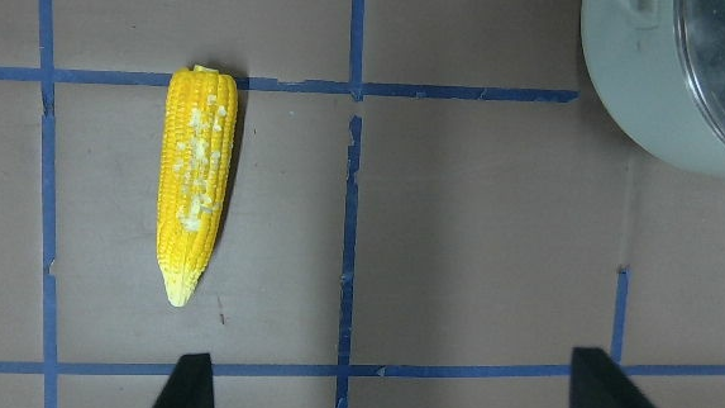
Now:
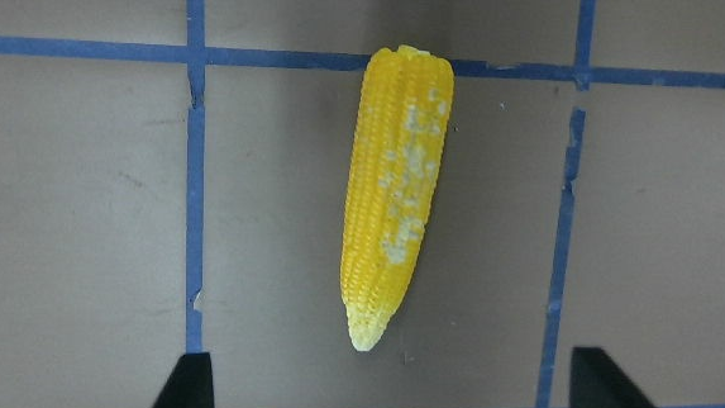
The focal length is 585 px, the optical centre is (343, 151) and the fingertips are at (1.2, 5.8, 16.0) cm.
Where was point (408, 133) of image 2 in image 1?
[192, 130]
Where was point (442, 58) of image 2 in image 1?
[224, 74]
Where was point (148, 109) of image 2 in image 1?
[11, 117]
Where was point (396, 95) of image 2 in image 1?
[183, 101]
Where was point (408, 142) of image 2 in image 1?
[193, 136]
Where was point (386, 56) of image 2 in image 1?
[180, 72]
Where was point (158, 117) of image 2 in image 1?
[18, 122]
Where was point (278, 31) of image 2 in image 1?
[110, 56]
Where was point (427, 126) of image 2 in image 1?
[207, 124]
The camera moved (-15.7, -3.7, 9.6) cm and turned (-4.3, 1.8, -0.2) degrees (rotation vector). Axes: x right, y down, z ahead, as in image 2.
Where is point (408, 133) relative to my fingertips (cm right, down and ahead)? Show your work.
In image 1: (192, 130)
Lens distortion: small
Without the rotation = (192, 130) rotated by (4.3, -1.8, 0.2) degrees = (171, 85)
Parallax in x = 171 - 408 = -237 px
Pixels from centre = 171 - 343 = -172 px
Depth = (focal length * move right - pixels from centre * move ahead) / parallax = (585 * (-15.7) - (-172) * 9.6) / (-237) = (-9184.5 - (-1651.2)) / (-237) = -7533.3 / (-237) = 31.8 cm
Right of the camera = (x - centre x) * depth / focal length = (408 - 343) * 31.8 / 585 = 3.5 cm
Down from the camera = (y - centre y) * depth / focal length = (133 - 151) * 31.8 / 585 = -1.0 cm
From the fingertips = (right, down, depth) - fingertips = (3.5, -1.0, 31.8) - (1.2, 5.8, 16.0) = (2.3, -6.8, 15.8) cm
Is that point where the fingertips would close? no
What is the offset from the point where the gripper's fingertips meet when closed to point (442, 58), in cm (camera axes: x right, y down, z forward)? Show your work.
In image 1: (224, 74)
Lens distortion: small
Without the rotation = (224, 74) rotated by (4.3, -1.8, 0.2) degrees = (203, 28)
Parallax in x = 203 - 442 = -239 px
Pixels from centre = 203 - 343 = -140 px
Depth = (focal length * move right - pixels from centre * move ahead) / parallax = (585 * (-15.7) - (-140) * 9.6) / (-239) = (-9184.5 - (-1344)) / (-239) = -7840.5 / (-239) = 32.8 cm
Right of the camera = (x - centre x) * depth / focal length = (442 - 343) * 32.8 / 585 = 5.6 cm
Down from the camera = (y - centre y) * depth / focal length = (58 - 151) * 32.8 / 585 = -5.2 cm
From the fingertips = (right, down, depth) - fingertips = (5.6, -5.2, 32.8) - (1.2, 5.8, 16.0) = (4.4, -11.0, 16.8) cm
Is that point where the fingertips would close? no
